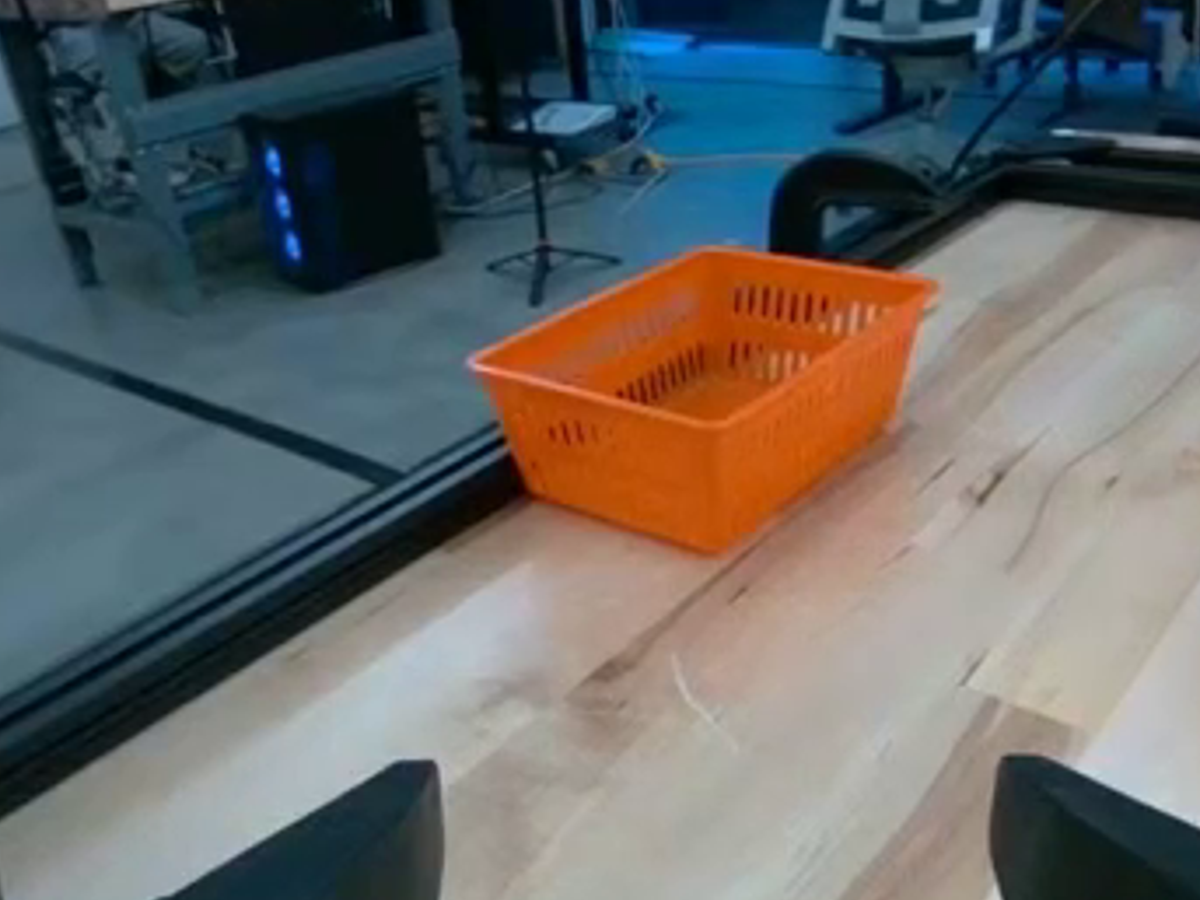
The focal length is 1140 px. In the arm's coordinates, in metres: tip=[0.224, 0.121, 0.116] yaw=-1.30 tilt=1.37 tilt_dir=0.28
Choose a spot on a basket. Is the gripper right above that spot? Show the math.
Basket: pixel (708, 386)
Where the gripper would land: below the image
Offset right in the image ≈ 0.021 m
Offset up in the image ≈ 0.391 m
Image right, in the arm's axes = (cos(yaw), sin(yaw)) = (cos(-1.30), sin(-1.30)) = (0.267, -0.964)
Image up, in the arm's axes = (-sin(yaw), cos(yaw)) = (0.964, 0.267)
Move = offset right · image right + offset up · image up = 0.021 · (0.267, -0.964) + 0.391 · (0.964, 0.267) = (0.383, 0.084) m
Target = tip + move = (0.224, 0.121) + (0.383, 0.084) = (0.607, 0.205) m
Distance to move = √(0.383² + 0.084²) = 0.392 m
Lined up (within 0.02 m)? 0.392 ≥ 0.02, so no
